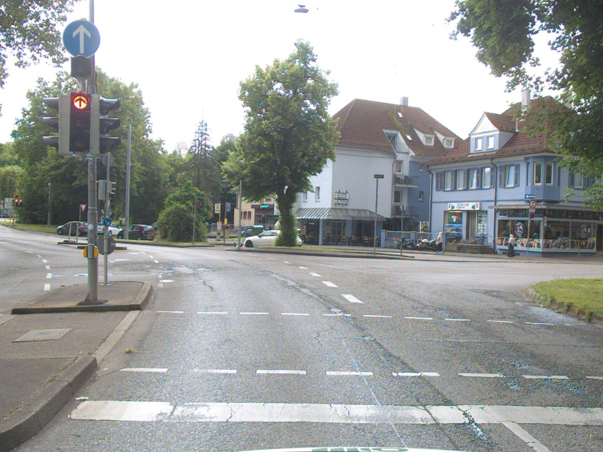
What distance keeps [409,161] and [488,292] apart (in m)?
46.0

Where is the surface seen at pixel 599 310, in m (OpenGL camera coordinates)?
(5.38, -1.46, -10.76)

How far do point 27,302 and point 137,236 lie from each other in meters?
42.3

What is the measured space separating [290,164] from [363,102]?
2797cm

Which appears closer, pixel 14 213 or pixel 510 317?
pixel 510 317

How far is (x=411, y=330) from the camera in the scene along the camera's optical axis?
29.7 ft

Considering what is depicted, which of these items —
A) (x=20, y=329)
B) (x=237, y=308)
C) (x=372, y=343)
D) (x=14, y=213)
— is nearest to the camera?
(x=372, y=343)

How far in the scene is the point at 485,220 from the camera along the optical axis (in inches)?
1917

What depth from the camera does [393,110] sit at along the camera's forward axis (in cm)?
6468

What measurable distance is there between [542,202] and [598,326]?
115 ft

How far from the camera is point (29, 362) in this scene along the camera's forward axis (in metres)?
6.00

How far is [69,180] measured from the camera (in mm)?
72418

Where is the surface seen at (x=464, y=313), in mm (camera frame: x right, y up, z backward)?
(2966, -1533, -11000)

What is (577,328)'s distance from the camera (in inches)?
385

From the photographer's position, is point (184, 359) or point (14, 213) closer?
point (184, 359)

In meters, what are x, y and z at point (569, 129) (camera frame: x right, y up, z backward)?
(6.89, 2.37, -15.34)

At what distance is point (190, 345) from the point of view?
7.42 meters

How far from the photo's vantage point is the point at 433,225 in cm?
5434

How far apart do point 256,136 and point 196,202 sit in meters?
7.53

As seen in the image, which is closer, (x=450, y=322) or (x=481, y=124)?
(x=450, y=322)

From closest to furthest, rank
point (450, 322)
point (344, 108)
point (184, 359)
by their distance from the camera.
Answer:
point (184, 359)
point (450, 322)
point (344, 108)

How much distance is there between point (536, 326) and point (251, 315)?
470cm

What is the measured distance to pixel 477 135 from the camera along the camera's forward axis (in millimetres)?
49685
